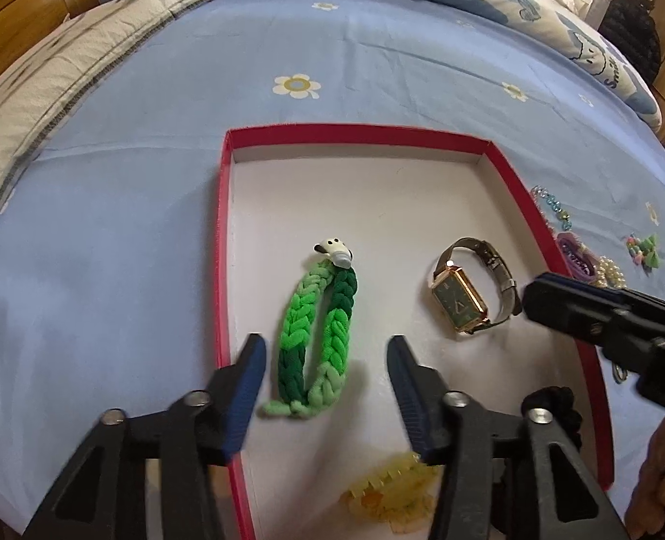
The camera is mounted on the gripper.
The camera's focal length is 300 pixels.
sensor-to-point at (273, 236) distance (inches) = 6.7
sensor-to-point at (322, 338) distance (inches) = 5.6
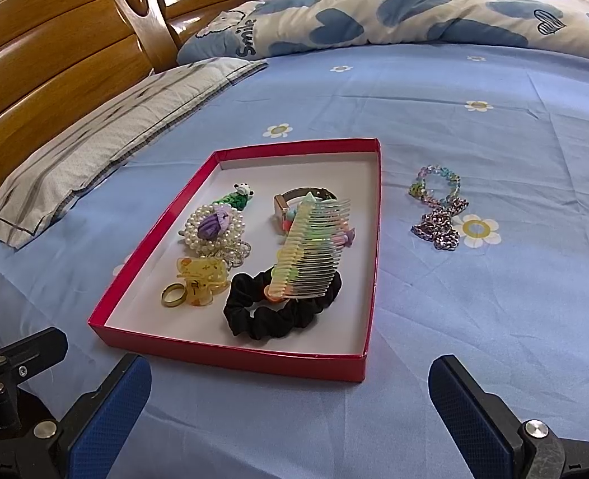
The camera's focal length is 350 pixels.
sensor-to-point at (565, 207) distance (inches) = 10.6
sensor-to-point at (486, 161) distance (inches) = 13.8
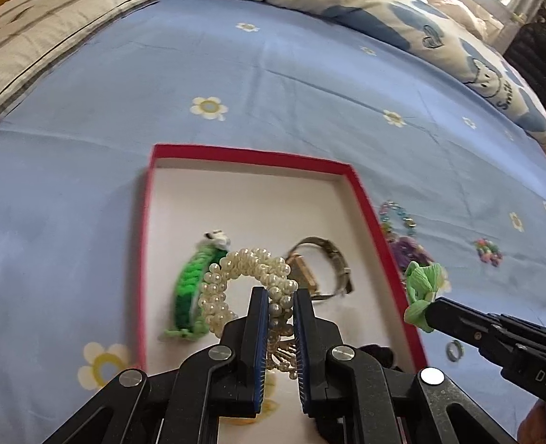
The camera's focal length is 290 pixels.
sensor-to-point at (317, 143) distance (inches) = 14.3
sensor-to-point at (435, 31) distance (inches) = 27.1
